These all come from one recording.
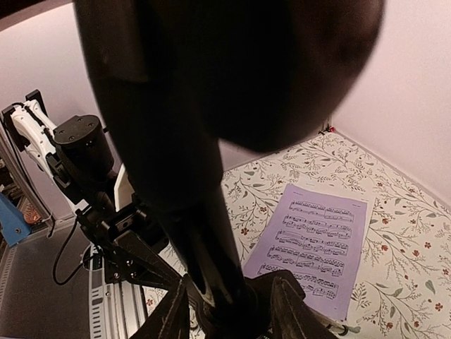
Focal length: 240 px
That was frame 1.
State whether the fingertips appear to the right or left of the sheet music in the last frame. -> left
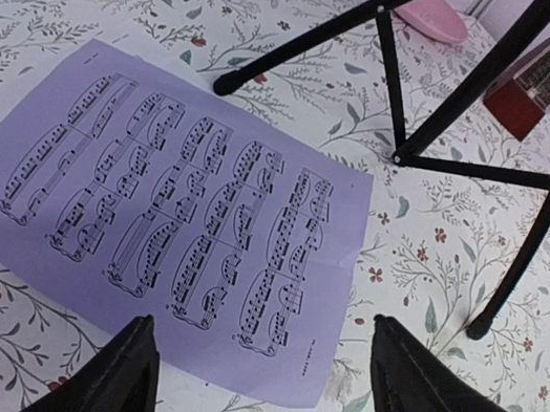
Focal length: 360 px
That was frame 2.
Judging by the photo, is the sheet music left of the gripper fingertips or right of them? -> left
